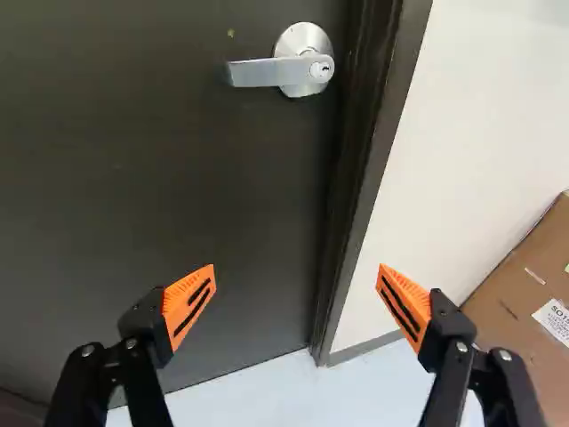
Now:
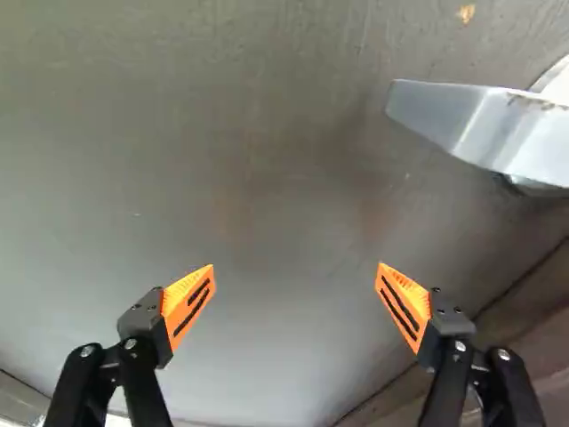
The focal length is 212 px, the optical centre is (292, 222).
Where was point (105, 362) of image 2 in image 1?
on the gripper
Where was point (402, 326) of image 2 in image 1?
on the gripper
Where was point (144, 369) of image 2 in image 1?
on the gripper
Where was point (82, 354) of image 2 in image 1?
on the gripper
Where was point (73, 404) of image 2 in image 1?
on the gripper
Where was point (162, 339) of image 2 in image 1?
on the gripper
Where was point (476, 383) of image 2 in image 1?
on the gripper
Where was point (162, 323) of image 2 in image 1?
on the gripper
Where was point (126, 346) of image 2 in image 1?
on the gripper
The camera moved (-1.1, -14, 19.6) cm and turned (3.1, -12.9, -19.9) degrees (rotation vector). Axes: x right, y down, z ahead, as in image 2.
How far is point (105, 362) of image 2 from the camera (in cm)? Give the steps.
Same point in image 1: it moves with the camera, so can't triangulate
Depth by eye ≈ 10.2 cm
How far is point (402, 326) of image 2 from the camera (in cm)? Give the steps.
Same point in image 1: it moves with the camera, so can't triangulate
Depth by eye ≈ 14.0 cm
